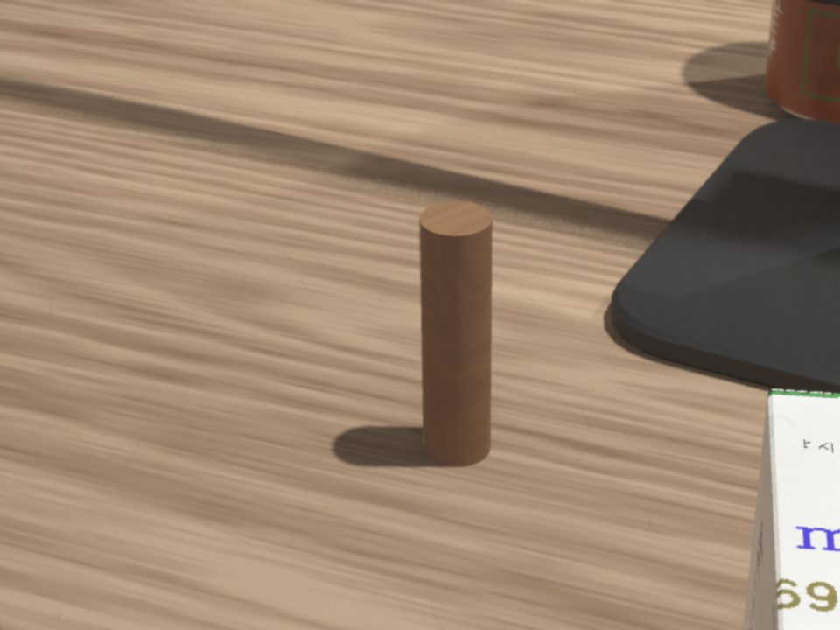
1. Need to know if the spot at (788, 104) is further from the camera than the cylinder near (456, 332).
Yes.
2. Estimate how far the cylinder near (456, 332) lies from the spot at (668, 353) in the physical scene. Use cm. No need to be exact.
I'd say 9 centimetres.
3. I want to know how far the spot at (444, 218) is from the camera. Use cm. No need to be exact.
I'd estimate 47 centimetres.
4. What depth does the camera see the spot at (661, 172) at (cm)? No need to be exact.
65 centimetres or so.
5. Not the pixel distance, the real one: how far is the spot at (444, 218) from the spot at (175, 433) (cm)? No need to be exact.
Roughly 11 centimetres in a straight line.
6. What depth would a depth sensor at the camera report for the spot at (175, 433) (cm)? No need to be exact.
Maybe 51 centimetres.
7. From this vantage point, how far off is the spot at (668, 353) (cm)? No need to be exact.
I'd say 54 centimetres.
